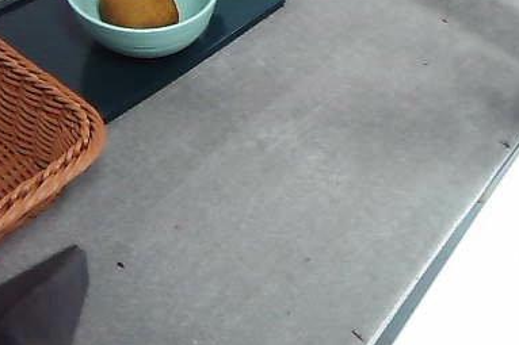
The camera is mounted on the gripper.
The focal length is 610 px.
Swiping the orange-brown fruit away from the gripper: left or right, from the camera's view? left
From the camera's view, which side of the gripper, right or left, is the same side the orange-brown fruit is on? left
